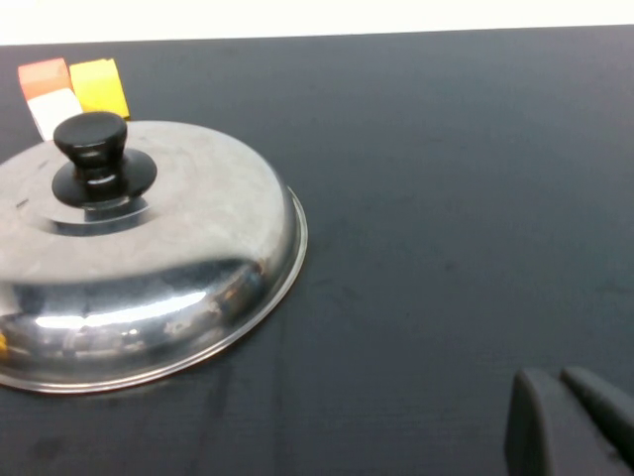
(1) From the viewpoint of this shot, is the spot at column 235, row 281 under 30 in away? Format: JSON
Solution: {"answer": true}
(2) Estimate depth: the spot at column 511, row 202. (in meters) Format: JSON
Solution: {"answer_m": 0.409}
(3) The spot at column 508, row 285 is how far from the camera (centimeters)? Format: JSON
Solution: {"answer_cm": 35.2}
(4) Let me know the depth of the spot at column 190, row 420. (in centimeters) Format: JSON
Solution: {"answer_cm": 28.9}
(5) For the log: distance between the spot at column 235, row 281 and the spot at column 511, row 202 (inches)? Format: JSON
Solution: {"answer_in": 8.0}
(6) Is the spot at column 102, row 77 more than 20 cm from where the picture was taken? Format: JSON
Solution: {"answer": true}
